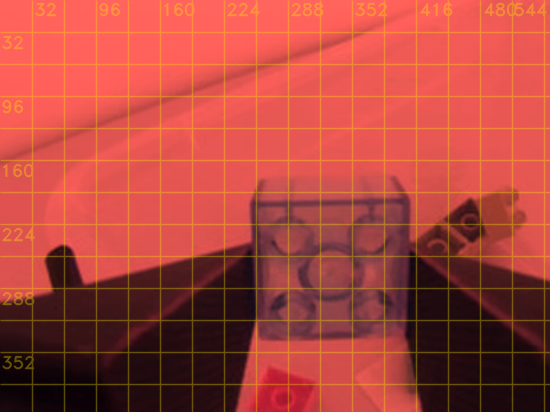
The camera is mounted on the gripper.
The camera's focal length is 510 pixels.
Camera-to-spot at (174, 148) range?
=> Depth: 0.209 metres.
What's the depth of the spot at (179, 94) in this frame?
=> 0.525 metres or so.
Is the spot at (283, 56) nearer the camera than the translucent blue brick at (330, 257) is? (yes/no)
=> No.
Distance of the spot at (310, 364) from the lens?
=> Approximately 0.313 metres.
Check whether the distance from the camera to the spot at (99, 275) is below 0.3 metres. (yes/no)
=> Yes.
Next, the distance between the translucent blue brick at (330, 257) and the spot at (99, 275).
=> Somewhere around 0.118 metres.
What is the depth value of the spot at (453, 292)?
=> Its depth is about 0.073 metres.
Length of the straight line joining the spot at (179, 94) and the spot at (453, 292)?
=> Estimated: 0.488 metres.
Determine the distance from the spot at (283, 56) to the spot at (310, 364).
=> Somewhere around 0.346 metres.
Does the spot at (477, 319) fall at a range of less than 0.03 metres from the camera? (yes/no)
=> No.
